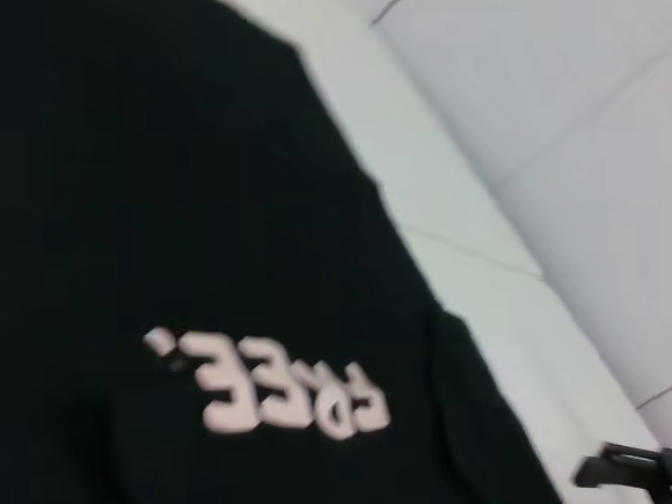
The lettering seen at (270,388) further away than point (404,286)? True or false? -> false
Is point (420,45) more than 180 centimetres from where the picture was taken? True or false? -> false
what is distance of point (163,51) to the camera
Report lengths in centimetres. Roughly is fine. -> 54 centimetres
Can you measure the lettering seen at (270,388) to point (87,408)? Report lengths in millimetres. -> 113 millimetres
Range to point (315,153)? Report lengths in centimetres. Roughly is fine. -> 63 centimetres
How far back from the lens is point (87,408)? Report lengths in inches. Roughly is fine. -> 11 inches
